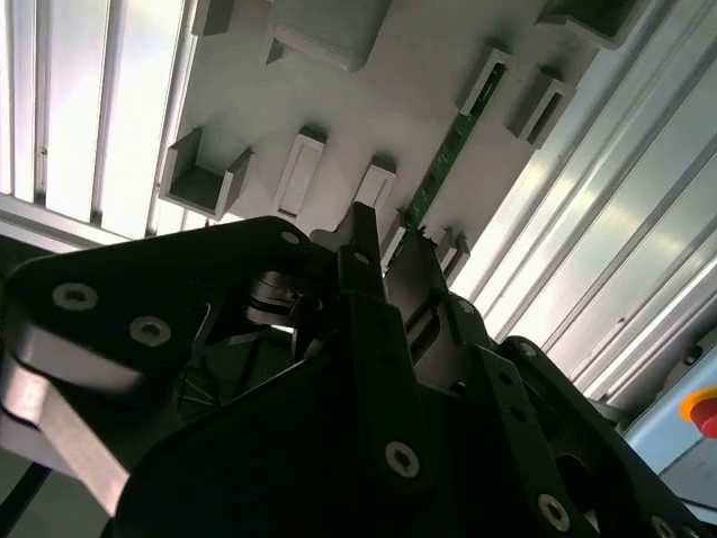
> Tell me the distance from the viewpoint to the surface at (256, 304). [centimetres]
10.7 cm.
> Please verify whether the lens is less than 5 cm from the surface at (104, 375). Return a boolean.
False
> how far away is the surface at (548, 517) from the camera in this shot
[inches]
2.5 in.
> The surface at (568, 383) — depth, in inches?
4.4 in.
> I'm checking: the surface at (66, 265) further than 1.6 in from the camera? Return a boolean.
True
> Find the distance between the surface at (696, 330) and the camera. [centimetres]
34.4 cm.
